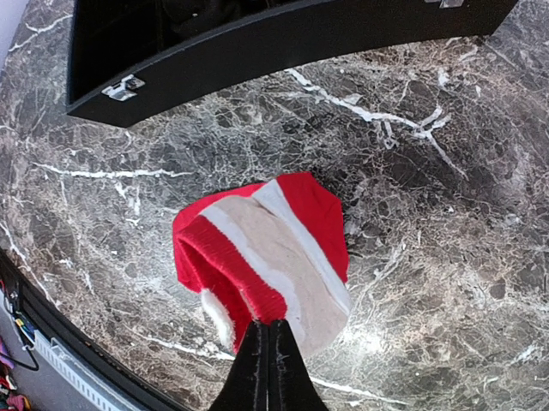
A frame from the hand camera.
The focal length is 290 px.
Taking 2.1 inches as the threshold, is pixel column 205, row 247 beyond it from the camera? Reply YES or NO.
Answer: YES
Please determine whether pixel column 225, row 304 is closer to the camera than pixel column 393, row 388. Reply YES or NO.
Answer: YES
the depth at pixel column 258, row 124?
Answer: around 8.9 inches
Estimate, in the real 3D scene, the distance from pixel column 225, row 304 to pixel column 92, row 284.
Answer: around 10.8 inches
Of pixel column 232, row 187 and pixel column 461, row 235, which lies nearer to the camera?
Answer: pixel column 461, row 235
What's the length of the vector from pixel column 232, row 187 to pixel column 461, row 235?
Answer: around 7.2 inches
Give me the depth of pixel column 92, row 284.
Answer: around 11.5 inches
